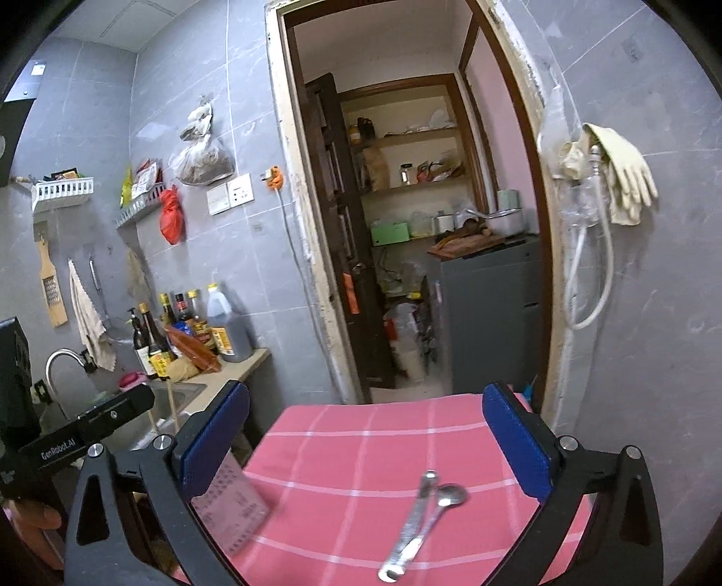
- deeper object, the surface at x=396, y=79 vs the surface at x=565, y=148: The surface at x=396, y=79.
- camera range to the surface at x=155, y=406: 0.698 m.
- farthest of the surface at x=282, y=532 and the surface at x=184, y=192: The surface at x=184, y=192.
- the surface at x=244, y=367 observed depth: 0.753 m.
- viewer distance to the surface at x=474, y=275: 1.033 m.
